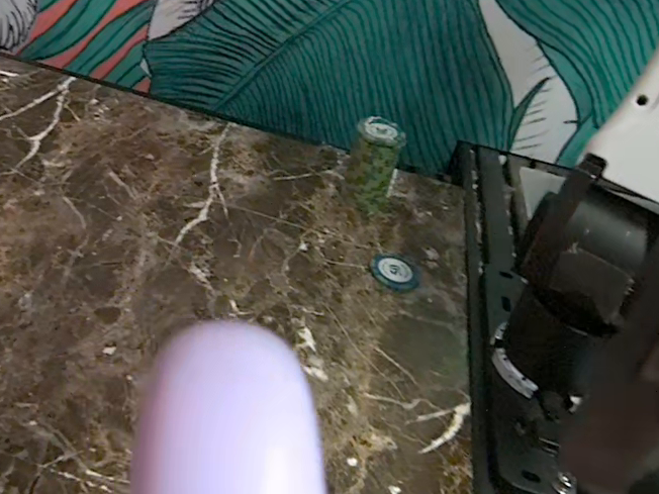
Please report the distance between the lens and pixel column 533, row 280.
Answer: Roughly 0.448 meters
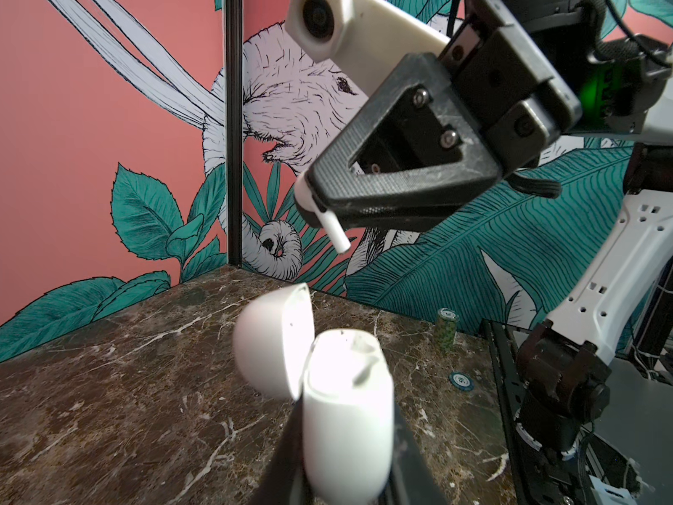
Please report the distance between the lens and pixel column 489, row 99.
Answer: Roughly 0.117 meters
